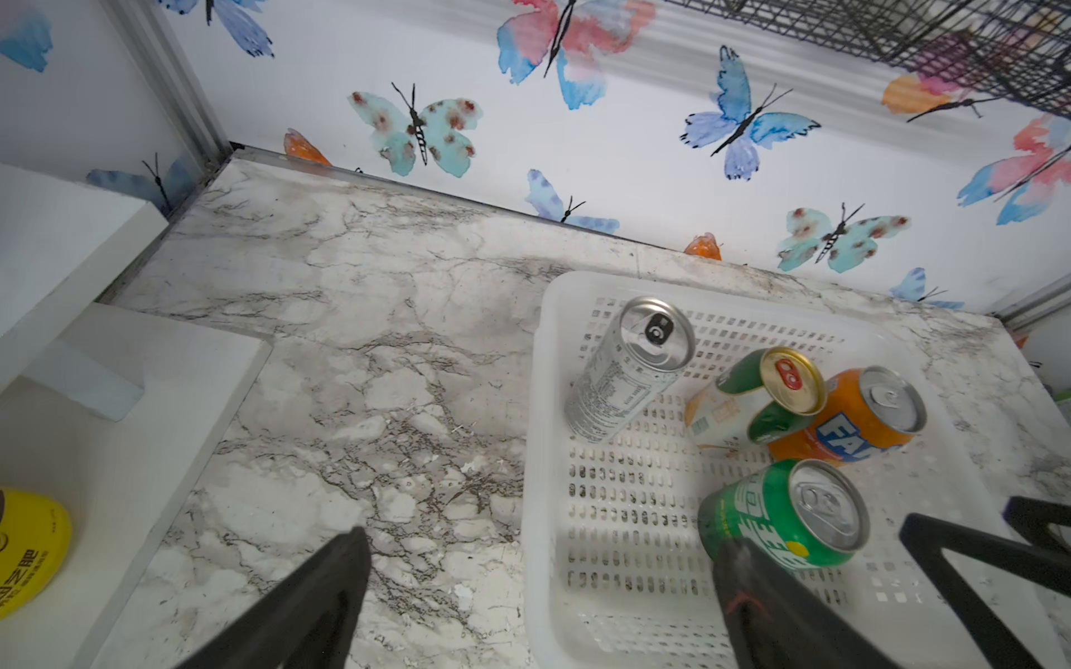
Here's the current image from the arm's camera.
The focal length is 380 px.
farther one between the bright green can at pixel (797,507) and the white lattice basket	white lattice basket
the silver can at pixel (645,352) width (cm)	4.8
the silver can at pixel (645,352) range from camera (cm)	23.5
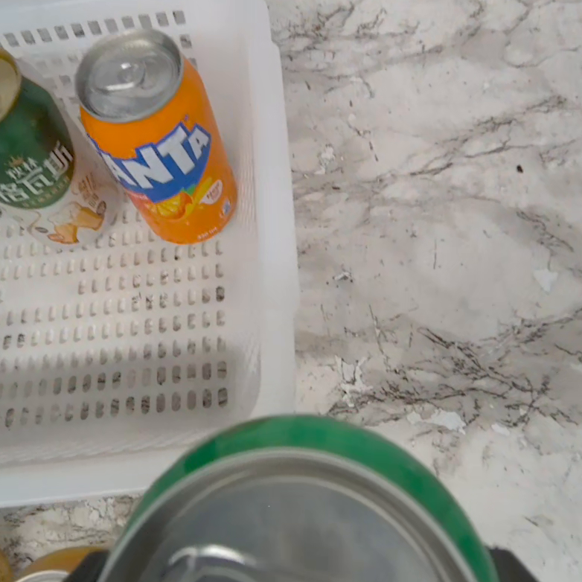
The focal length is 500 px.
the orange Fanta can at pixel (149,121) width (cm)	5.9
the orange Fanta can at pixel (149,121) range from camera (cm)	23.2
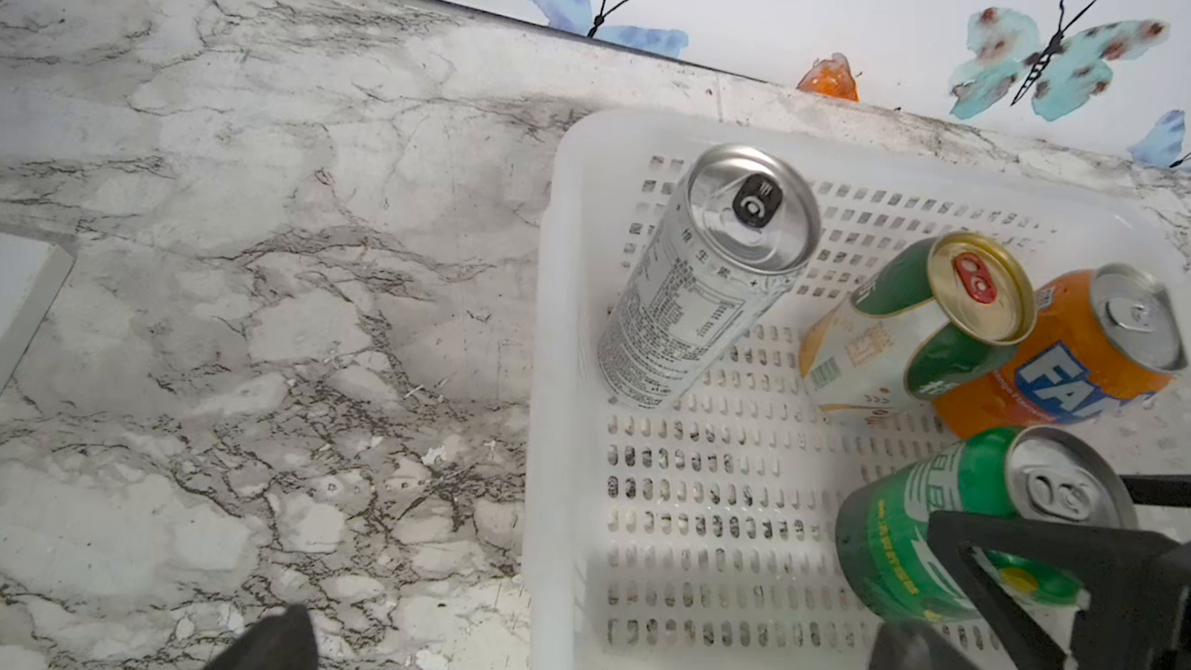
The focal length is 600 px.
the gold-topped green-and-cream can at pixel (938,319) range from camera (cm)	26.5
